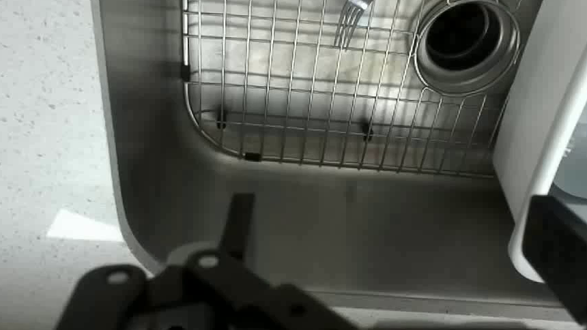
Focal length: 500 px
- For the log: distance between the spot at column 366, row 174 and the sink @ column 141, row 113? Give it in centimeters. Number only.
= 19.5
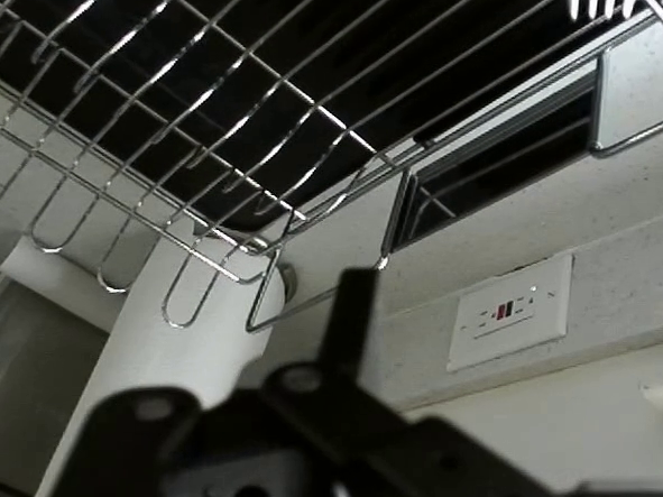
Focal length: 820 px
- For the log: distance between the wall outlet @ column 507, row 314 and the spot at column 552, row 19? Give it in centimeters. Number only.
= 32.7
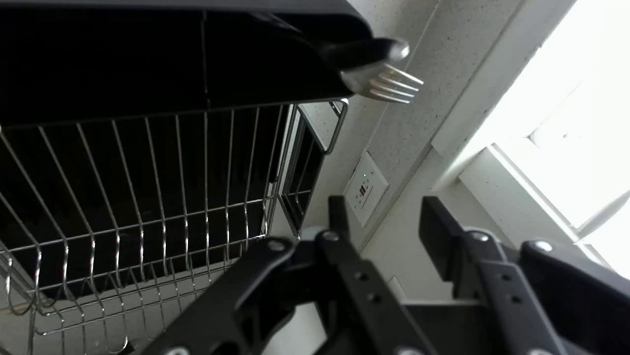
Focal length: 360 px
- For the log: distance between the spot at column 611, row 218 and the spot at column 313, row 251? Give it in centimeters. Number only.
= 32.7
